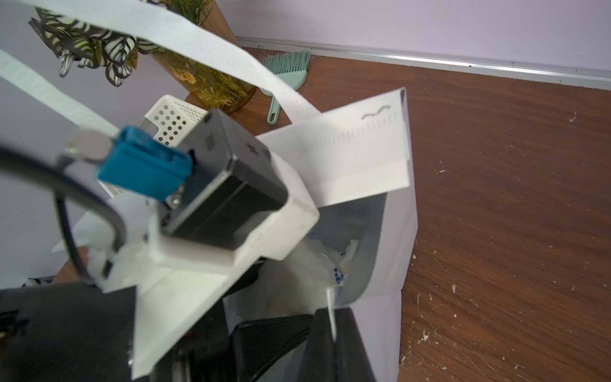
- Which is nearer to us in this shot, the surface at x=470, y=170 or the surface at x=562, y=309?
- the surface at x=562, y=309
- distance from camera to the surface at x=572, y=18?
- 0.290 meters
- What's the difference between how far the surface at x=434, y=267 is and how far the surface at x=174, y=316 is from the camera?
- 0.200 meters
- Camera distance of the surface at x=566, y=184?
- 0.282 meters
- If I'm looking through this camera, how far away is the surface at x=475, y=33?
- 0.370 meters
